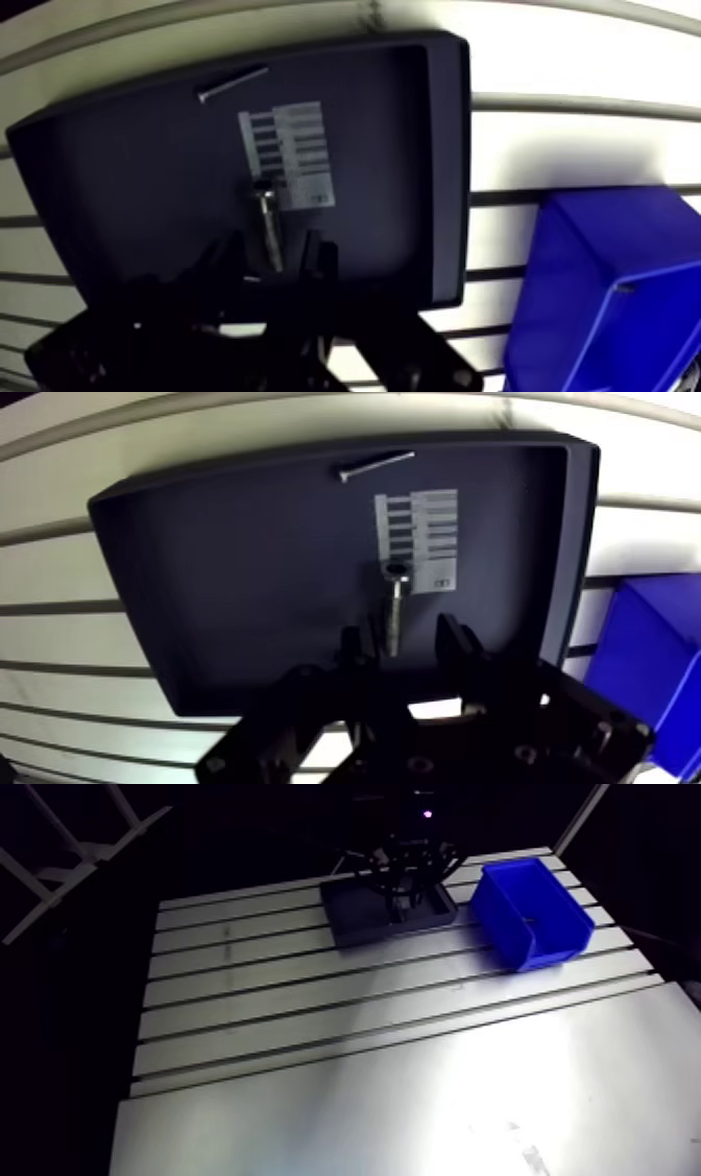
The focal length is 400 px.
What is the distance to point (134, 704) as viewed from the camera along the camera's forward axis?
0.795 feet

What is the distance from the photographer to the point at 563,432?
15.0 centimetres

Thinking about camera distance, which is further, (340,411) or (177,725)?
(177,725)

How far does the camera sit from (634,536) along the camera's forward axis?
6.93 inches

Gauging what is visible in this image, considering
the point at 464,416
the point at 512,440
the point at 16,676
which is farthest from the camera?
the point at 16,676

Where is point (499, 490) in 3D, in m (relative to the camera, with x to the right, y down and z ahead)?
(0.072, -0.045, 0.162)

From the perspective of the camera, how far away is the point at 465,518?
0.168 metres

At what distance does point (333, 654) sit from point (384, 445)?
0.114 metres

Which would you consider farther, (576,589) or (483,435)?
(576,589)

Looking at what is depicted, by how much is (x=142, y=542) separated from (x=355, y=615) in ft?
0.353

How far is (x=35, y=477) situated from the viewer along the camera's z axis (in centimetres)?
16.0

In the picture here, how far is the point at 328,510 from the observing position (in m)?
0.168

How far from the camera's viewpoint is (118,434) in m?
0.153

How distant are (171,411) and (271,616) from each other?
0.109 meters

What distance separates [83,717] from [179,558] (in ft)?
0.613

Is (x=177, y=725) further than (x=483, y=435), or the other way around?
(x=177, y=725)

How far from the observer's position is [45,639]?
0.708 feet

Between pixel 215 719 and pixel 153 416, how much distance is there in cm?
19.0

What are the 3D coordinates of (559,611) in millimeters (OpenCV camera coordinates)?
(105, 9, 167)

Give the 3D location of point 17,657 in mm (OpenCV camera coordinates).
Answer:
(-237, 49, 226)

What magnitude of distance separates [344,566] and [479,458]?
0.077 metres

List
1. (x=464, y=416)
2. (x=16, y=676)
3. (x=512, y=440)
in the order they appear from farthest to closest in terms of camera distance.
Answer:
(x=16, y=676) → (x=464, y=416) → (x=512, y=440)

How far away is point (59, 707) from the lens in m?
0.251
